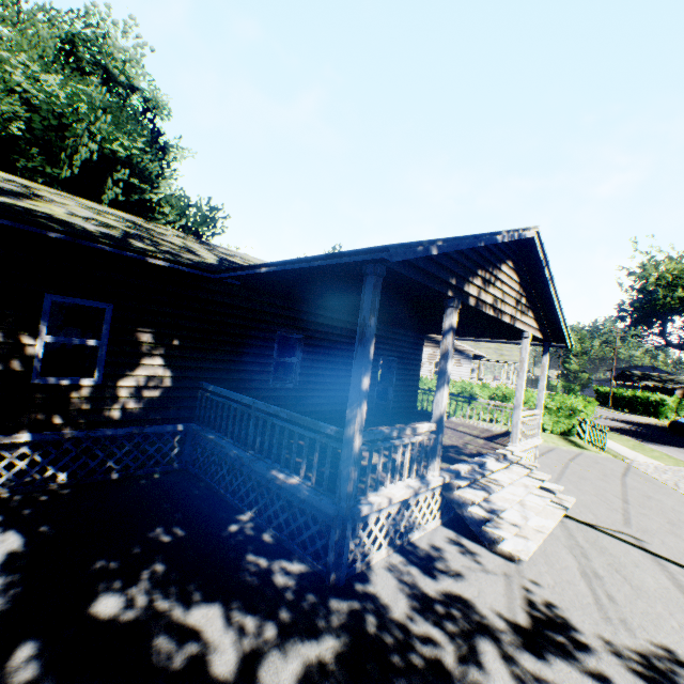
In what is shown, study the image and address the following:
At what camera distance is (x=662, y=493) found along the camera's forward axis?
11.1 meters

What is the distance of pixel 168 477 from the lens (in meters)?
7.50

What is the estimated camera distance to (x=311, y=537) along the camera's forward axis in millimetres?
5852

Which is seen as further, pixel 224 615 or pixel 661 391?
pixel 661 391

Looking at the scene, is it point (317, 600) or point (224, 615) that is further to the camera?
point (317, 600)

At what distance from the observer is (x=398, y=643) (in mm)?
3883

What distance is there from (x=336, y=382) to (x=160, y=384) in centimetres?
556

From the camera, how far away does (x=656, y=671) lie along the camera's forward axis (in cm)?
396

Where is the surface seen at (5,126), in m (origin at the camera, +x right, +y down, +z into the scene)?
(-18.06, -11.57, 18.38)

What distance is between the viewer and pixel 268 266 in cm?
561

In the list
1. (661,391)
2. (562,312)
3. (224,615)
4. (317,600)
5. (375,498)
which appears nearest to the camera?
(224,615)

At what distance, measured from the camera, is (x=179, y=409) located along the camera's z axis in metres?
7.87

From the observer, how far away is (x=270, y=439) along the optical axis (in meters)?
7.86

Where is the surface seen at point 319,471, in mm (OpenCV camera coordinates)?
(-416, 2352, 6195)

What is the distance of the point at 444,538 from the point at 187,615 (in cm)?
447

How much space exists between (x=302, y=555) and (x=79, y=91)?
29.9m

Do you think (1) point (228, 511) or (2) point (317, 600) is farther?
(1) point (228, 511)

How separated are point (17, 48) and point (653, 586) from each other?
40882 millimetres

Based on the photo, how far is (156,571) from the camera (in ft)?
14.9

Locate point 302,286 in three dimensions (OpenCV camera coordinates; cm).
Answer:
(-85, -119, 741)

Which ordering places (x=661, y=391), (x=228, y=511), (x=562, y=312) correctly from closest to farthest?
(x=228, y=511), (x=562, y=312), (x=661, y=391)

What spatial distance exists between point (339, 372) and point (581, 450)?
13.3 meters

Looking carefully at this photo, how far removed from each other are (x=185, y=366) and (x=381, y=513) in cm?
536
